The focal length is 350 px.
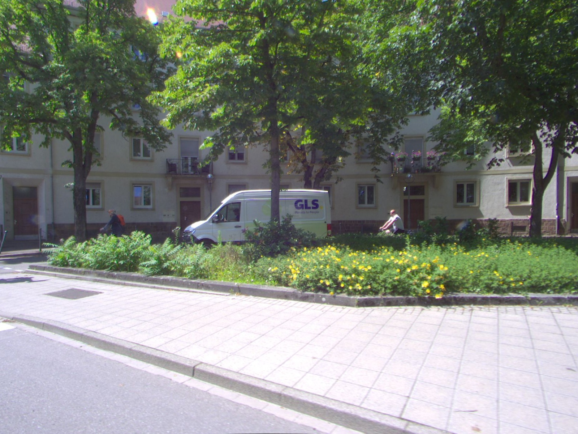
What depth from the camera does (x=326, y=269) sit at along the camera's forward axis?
5788 millimetres

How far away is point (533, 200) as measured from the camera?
2001 centimetres

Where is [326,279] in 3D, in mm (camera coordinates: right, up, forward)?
(592, -948, 5676)

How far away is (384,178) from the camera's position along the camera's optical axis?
979 inches

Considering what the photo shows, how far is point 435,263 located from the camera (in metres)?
5.61

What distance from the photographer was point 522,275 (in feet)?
18.2

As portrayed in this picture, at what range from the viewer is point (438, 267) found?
223 inches

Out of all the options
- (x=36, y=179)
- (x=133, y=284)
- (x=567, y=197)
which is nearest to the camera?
(x=133, y=284)

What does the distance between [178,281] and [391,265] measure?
4.14 m

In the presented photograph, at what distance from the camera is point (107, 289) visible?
7320 mm

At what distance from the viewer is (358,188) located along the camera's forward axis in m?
25.3

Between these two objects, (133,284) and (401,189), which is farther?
(401,189)

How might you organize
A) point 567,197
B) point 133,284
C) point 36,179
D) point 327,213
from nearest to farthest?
1. point 133,284
2. point 327,213
3. point 36,179
4. point 567,197

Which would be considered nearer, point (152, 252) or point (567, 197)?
point (152, 252)

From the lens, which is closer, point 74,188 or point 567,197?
point 74,188

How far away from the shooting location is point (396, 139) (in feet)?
32.6

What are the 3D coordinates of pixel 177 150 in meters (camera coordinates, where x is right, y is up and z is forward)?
(-7.38, 4.25, 23.23)

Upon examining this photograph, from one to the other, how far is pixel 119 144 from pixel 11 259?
10.8m

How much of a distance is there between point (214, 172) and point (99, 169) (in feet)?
23.3

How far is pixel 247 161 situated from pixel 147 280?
1754cm

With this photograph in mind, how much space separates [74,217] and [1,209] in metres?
3.62

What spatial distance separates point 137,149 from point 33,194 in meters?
6.55

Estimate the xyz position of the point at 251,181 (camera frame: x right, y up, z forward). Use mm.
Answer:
(-2617, 2340, 24442)
